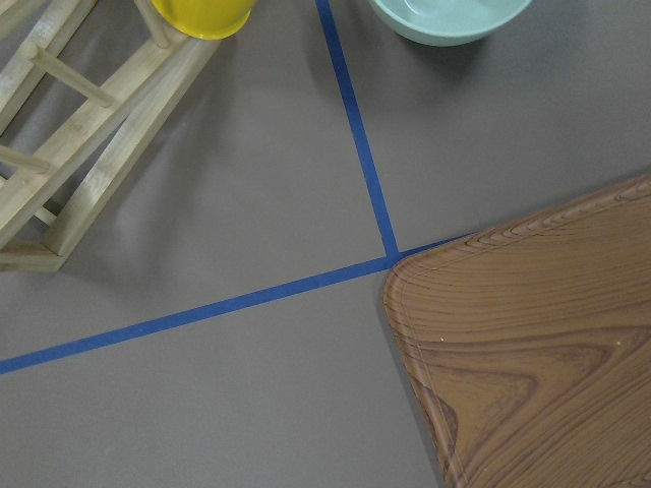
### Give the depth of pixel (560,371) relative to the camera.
34.7 cm.

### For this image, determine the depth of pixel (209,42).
35.3 cm.

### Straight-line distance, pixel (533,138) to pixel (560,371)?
17.7 cm.

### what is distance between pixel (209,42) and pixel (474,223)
24.3 cm.

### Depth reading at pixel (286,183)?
37.1 cm.

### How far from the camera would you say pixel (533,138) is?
36.5 cm.

